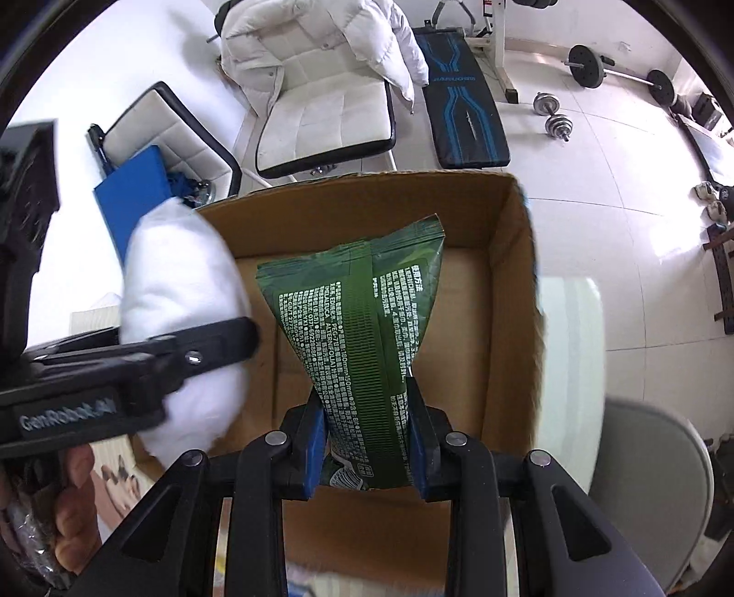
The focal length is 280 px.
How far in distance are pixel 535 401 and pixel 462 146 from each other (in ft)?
3.468

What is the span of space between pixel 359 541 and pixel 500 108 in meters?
1.518

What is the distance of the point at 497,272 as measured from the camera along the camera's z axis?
19.6 cm

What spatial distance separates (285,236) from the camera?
9.29 inches

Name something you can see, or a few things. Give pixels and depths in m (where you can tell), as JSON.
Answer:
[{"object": "grey chair", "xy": [651, 482]}, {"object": "green snack bag", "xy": [362, 330], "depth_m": 0.090}, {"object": "pouch", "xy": [183, 275]}, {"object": "white chair", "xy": [321, 119], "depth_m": 0.689}, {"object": "blue board", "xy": [133, 193]}, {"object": "blue weight bench", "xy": [463, 119], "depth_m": 0.865}]

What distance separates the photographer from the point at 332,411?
0.317 feet

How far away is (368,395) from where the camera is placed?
9.2 cm

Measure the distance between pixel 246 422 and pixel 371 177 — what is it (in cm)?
26.4

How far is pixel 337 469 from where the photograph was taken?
111 mm

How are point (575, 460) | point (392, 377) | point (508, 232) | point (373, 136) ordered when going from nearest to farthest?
point (392, 377), point (508, 232), point (575, 460), point (373, 136)

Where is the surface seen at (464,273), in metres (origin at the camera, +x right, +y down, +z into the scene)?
(0.085, -0.033, 0.232)

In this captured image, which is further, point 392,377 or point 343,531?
point 343,531

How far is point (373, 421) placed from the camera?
94 mm

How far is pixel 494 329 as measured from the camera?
0.660 ft

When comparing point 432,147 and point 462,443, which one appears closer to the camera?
point 462,443

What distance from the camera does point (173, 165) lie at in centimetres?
68.8

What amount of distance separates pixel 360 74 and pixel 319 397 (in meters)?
0.979

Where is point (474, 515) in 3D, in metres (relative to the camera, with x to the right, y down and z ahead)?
(0.023, 0.042, 0.045)
